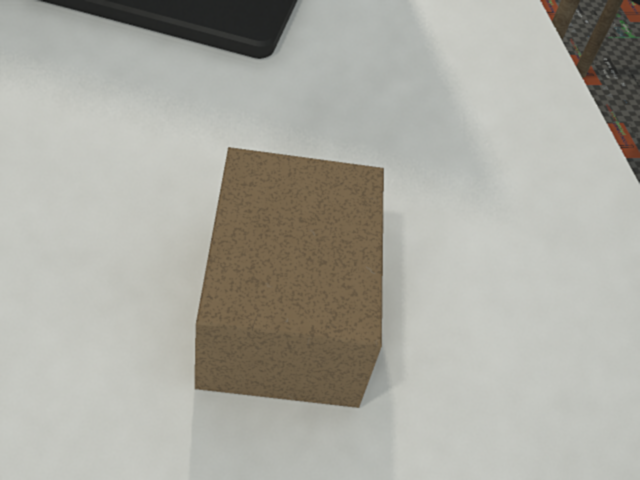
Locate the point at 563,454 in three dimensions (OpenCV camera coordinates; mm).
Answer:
(96, 85, 319)

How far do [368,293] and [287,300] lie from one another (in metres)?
0.030

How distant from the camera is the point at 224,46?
1.440ft

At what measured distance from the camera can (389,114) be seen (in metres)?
0.429

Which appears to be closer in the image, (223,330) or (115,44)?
(223,330)

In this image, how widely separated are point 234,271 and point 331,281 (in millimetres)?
35

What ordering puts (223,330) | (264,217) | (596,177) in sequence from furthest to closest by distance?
(596,177)
(264,217)
(223,330)

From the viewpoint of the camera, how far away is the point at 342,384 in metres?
0.305

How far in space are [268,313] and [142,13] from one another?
227 mm

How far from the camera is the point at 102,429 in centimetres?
30.0

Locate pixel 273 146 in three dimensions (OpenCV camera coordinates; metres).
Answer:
(-0.023, -0.047, 0.403)

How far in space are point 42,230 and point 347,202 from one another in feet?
0.448

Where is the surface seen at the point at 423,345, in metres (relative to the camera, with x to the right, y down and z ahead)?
(0.044, 0.045, 0.342)

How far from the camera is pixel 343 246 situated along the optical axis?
0.306 meters

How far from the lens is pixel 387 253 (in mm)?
370

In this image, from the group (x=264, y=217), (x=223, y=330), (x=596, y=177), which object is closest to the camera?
(x=223, y=330)

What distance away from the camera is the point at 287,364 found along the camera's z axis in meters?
0.295

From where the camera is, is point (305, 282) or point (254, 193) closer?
point (305, 282)

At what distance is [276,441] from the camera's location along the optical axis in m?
0.307

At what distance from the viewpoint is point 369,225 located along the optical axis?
0.314m

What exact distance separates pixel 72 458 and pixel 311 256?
0.372 feet

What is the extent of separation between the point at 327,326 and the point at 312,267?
0.026 metres

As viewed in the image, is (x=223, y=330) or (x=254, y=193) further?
(x=254, y=193)
